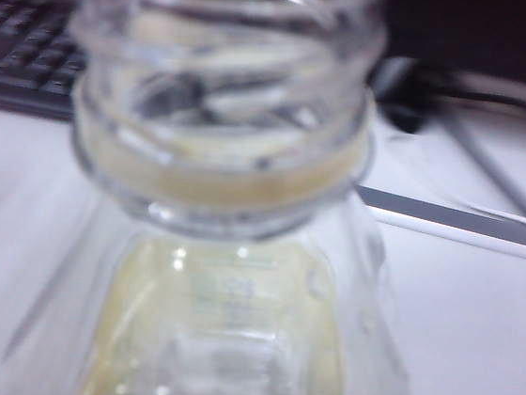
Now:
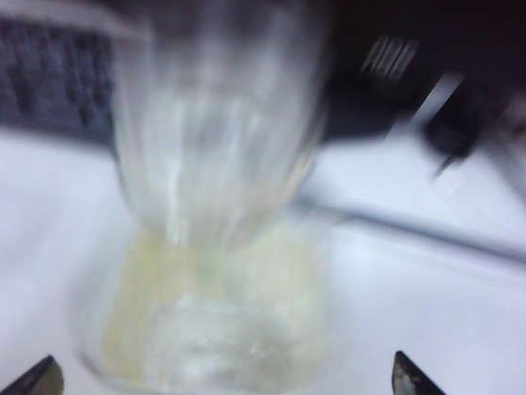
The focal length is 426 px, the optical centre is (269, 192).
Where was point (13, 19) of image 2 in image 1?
out of view
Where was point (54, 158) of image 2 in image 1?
[14, 132]
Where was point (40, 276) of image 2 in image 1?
[4, 251]
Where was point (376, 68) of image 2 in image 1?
moved
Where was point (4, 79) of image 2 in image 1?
out of view
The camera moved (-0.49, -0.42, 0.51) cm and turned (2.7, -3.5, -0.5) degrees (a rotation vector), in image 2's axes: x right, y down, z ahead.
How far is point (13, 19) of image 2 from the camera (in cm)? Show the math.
In image 1: out of view, so can't triangulate
Estimated depth ≈ 38.7 cm
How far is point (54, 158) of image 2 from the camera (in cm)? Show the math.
In image 1: (14, 132)
Lens distortion: small
With the camera's turn undone = (14, 132) rotated by (-2.7, 3.5, 0.5) degrees = (50, 152)
Disparity in y = 152 - 158 = -6 px, too small to triangulate
Estimated depth ≈ 29.8 cm
